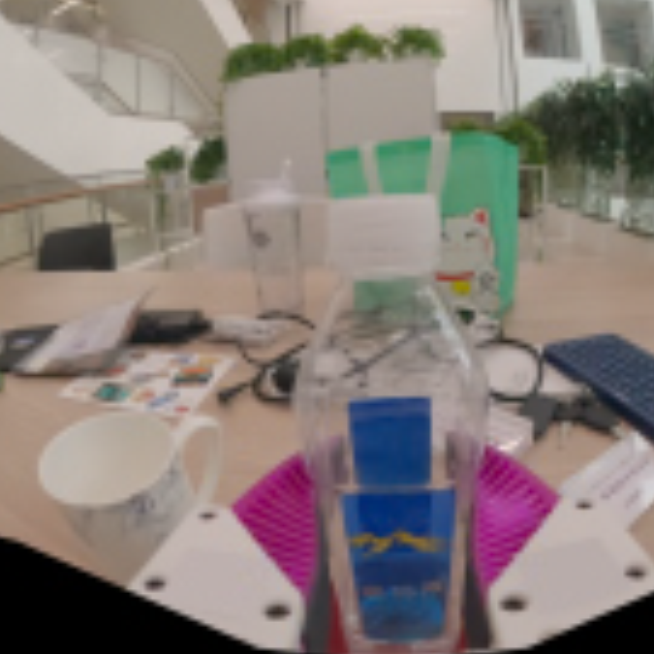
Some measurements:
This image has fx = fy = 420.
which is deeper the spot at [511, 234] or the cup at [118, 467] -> spot at [511, 234]
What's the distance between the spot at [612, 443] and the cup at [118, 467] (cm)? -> 36.9
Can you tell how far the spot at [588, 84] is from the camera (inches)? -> 114.4
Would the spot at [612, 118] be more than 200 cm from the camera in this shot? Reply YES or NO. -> YES
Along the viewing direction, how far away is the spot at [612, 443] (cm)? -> 28.8
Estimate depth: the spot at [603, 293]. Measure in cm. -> 64.8
